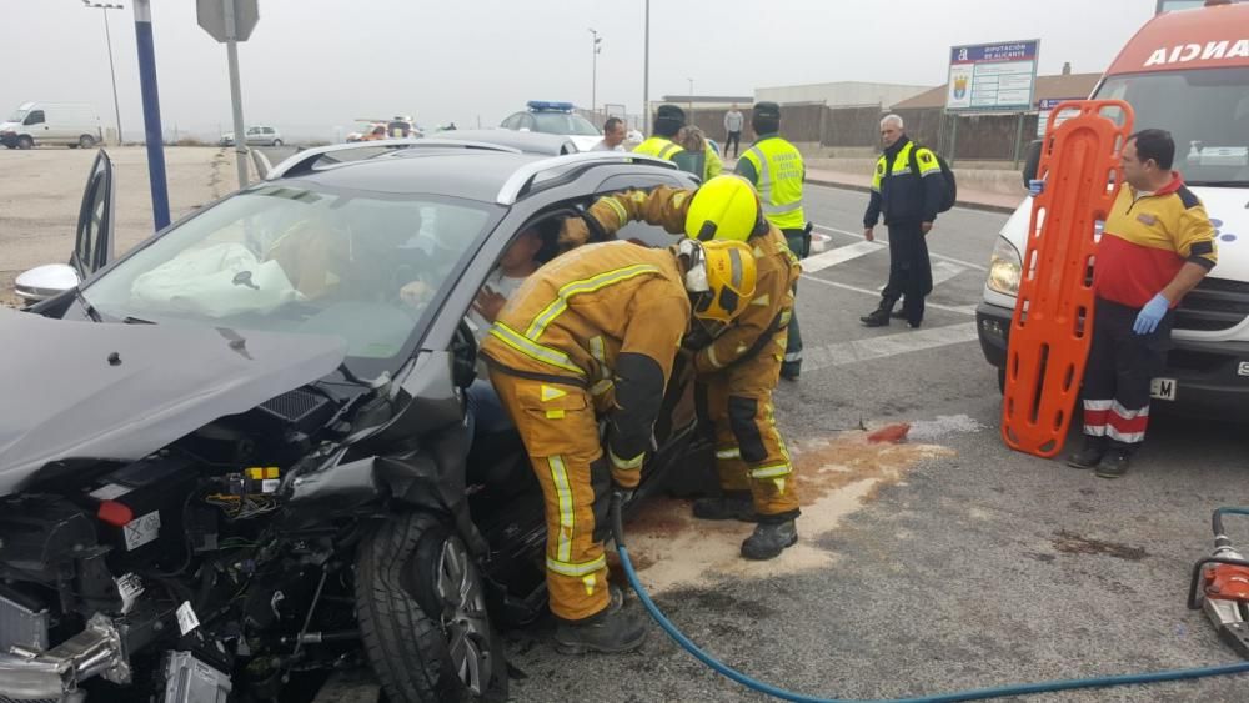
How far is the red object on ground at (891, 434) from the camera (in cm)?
538.7
